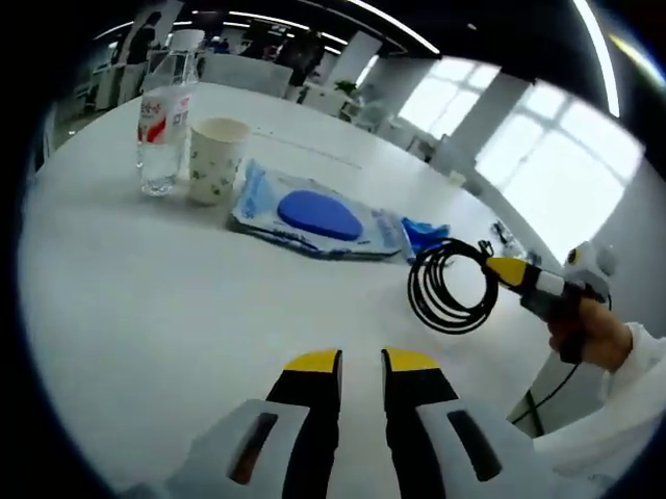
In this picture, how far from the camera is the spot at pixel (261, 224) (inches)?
In camera coordinates, the spot at pixel (261, 224) has a depth of 8.1 inches.

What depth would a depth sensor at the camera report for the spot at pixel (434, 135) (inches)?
The range from the camera to the spot at pixel (434, 135) is 118.2 inches.

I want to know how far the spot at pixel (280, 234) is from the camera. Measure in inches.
From the lens, the spot at pixel (280, 234) is about 8.4 inches away.

